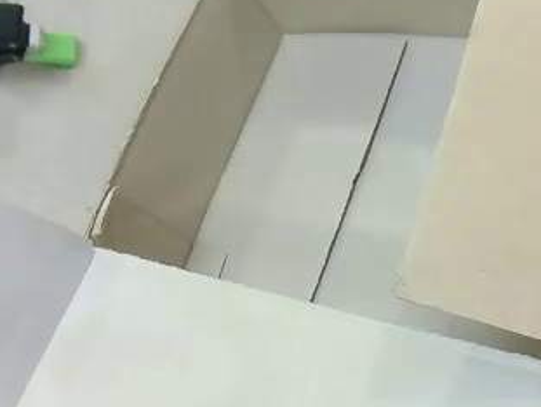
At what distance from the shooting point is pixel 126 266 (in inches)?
15.29

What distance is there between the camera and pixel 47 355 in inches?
14.83

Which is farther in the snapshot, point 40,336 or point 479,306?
point 40,336

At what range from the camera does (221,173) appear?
0.513 metres

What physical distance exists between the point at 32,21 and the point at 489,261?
13.23 inches

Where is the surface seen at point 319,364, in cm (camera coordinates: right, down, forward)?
(2.3, 7.6, 29.3)

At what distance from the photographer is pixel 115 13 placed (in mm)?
431

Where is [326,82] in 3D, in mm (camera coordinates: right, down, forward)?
(44, -98, 504)

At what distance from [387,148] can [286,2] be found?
155 mm

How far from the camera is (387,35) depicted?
0.496 metres

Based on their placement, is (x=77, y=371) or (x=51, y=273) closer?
(x=77, y=371)

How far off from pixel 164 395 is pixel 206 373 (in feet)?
0.090

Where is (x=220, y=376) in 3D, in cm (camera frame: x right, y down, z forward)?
(-2.7, 8.8, 31.4)

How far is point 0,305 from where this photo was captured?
59.2 cm

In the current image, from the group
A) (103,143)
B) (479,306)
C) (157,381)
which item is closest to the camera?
(479,306)

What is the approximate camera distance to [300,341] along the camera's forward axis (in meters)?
0.305

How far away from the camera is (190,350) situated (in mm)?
331

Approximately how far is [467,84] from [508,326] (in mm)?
112

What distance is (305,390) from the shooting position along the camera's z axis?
289 millimetres

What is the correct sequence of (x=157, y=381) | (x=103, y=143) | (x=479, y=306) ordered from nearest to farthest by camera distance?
(x=479, y=306) → (x=157, y=381) → (x=103, y=143)

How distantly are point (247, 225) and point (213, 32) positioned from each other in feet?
0.500

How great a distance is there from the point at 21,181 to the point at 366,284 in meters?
0.237

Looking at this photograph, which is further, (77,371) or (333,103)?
(333,103)
